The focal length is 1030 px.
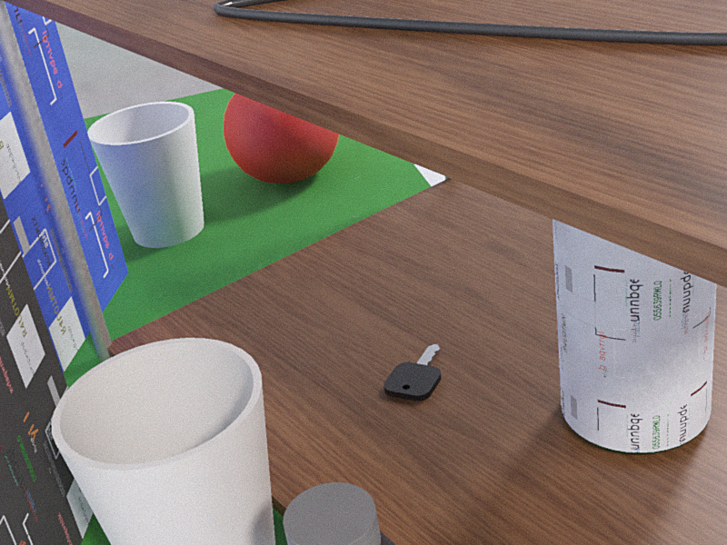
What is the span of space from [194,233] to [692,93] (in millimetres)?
492

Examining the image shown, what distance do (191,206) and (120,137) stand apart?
0.232ft

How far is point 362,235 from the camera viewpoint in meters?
0.660

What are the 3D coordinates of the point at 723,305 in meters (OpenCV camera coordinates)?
(0.188, 0.017, 0.540)

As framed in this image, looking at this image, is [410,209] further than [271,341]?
Yes

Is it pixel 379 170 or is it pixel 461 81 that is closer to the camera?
pixel 461 81

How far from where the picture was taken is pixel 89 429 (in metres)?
0.399

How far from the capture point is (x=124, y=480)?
0.351 metres

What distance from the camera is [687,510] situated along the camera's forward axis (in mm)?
421

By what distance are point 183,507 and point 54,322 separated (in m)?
0.247

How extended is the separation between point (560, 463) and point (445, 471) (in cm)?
5.0

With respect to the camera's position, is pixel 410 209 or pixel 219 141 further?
pixel 219 141

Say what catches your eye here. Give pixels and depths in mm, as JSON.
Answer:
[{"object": "key", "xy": [414, 378], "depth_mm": 516}, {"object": "cup", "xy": [153, 170], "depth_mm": 665}]

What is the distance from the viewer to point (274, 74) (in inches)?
12.32

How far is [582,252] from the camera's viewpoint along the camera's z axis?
16.10 inches

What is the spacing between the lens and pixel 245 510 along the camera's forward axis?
1.250 ft

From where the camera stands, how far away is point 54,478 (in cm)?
44.1

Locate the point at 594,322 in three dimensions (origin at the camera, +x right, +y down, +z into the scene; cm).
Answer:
(9.4, 2.1, 42.2)
